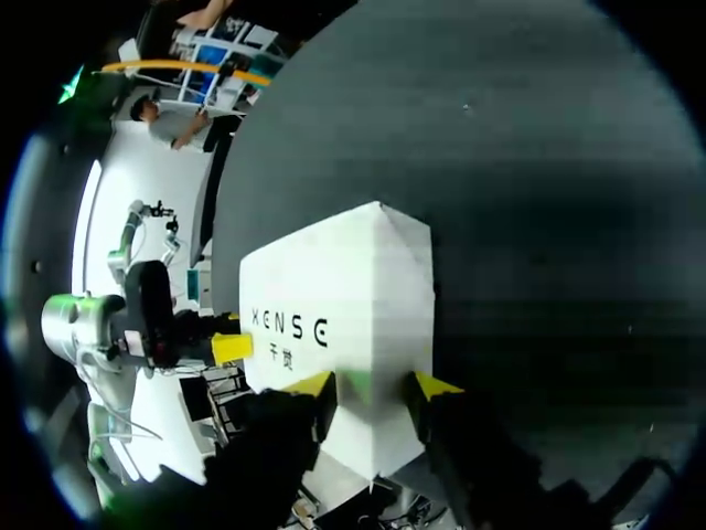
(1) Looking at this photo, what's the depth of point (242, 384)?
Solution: 216 cm
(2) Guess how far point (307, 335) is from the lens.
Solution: 13 cm
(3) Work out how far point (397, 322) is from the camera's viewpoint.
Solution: 11 cm
